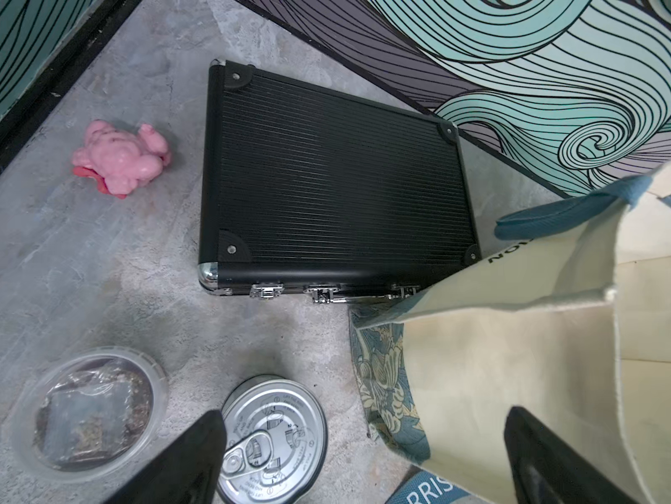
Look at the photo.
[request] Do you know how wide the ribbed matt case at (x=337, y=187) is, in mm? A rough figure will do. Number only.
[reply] 286
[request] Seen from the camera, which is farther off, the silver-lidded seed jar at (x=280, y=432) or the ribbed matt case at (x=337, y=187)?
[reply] ribbed matt case
